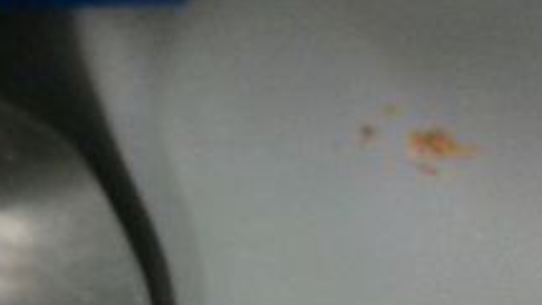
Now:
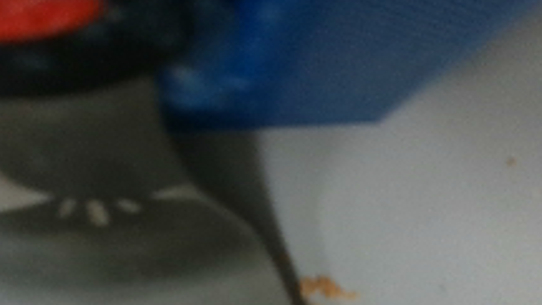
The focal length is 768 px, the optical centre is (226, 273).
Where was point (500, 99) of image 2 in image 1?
out of view
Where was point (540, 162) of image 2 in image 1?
out of view
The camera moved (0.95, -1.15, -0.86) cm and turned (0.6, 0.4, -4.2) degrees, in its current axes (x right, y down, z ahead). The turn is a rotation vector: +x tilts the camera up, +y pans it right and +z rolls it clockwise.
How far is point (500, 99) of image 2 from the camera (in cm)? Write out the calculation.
Same point in image 1: out of view, so can't triangulate
Depth: about 7.6 cm
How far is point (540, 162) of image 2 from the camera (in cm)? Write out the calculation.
Same point in image 1: out of view, so can't triangulate
Depth: about 7.8 cm
